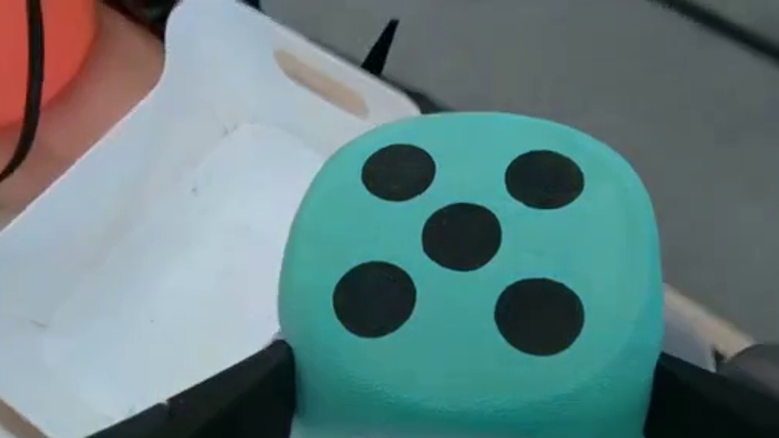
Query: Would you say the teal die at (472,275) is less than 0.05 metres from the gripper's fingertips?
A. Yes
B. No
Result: A
